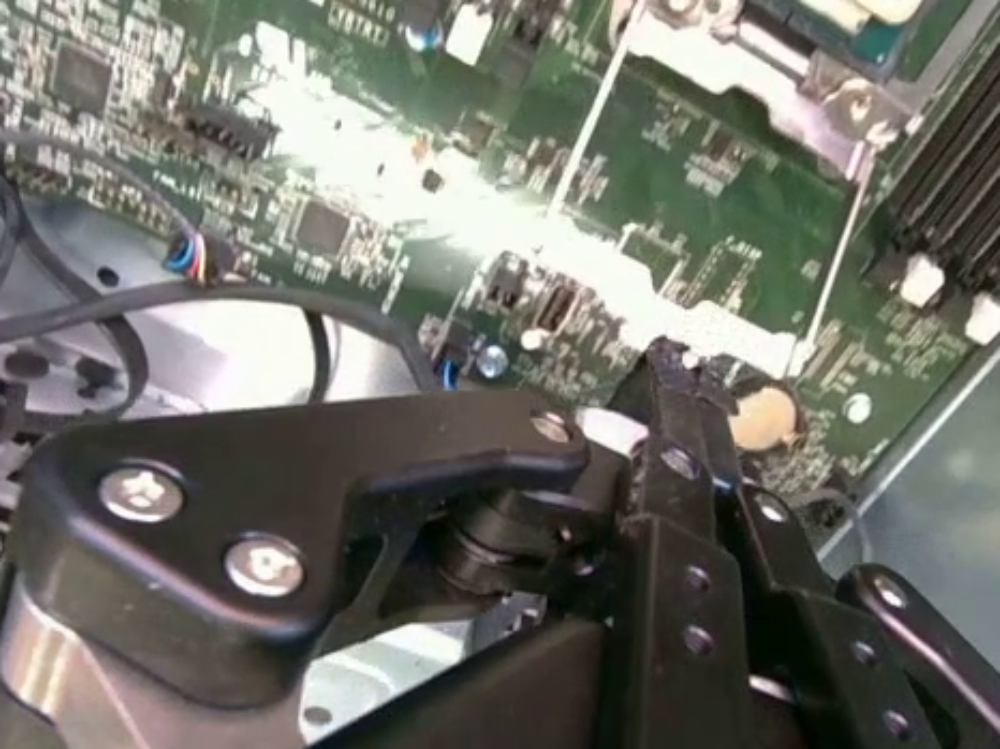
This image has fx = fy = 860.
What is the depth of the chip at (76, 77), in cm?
16.9
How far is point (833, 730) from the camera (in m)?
0.08
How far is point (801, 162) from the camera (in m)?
0.20
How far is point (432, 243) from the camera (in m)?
0.21
